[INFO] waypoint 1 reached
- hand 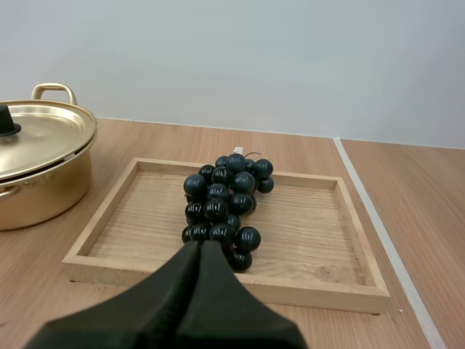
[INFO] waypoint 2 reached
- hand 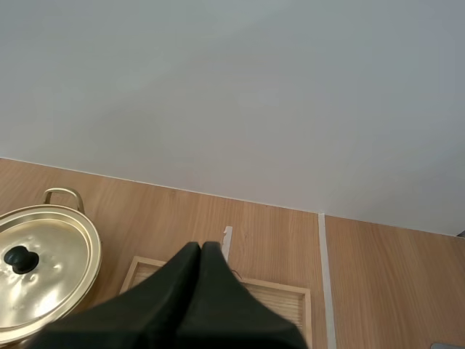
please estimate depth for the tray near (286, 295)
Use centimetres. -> That's 41.0 cm.
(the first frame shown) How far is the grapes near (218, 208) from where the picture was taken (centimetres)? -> The grapes near (218, 208) sits about 23.3 cm away.
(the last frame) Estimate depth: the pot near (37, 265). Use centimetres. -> Around 33.4 cm.
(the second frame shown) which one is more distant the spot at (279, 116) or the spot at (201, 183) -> Looks like the spot at (201, 183).
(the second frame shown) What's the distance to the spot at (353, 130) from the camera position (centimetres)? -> Close to 37.2 cm.
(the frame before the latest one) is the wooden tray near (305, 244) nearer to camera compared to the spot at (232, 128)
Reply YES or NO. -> YES
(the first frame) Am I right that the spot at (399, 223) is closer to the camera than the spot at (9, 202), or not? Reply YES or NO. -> NO
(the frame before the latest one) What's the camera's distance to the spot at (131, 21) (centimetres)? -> Close to 39.6 cm.
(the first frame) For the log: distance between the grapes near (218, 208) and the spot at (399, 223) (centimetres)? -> Approximately 22.0 cm.
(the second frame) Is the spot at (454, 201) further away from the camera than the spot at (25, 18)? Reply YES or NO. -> YES
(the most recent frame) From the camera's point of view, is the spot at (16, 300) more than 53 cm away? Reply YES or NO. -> NO
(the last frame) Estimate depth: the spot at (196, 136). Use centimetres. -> The spot at (196, 136) sits about 41.8 cm away.
